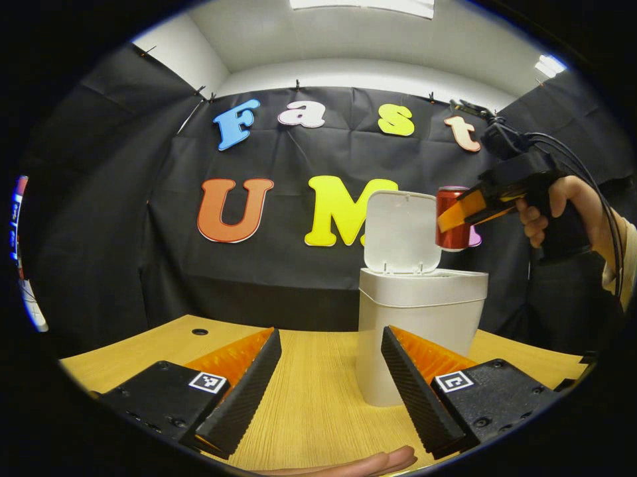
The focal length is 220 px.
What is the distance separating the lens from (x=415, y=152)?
737 mm

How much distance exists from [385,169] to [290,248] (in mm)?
467

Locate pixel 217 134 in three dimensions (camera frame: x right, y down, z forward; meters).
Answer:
(-0.418, -0.479, 0.695)

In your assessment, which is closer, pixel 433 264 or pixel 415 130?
pixel 433 264

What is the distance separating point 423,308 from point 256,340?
189mm

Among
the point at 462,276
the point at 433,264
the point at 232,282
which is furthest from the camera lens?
the point at 232,282

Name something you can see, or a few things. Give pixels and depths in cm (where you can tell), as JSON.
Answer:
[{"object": "wooden table", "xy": [311, 404]}, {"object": "white desktop bin", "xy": [421, 311], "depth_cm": 21.4}, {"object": "red pop can", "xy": [457, 238]}]

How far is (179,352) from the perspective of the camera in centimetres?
35.7

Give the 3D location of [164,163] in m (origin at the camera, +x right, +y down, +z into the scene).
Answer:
(-0.632, -0.342, 0.643)

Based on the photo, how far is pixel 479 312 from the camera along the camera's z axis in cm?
21.4

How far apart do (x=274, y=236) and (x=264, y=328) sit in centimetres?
34.1

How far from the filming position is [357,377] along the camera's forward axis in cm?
32.8

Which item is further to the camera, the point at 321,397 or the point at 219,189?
the point at 219,189

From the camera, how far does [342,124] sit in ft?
2.437

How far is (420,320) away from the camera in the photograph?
0.702 feet

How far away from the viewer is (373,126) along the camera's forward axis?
2.451 feet

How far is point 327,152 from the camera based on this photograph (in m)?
0.715

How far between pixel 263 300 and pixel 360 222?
421 mm
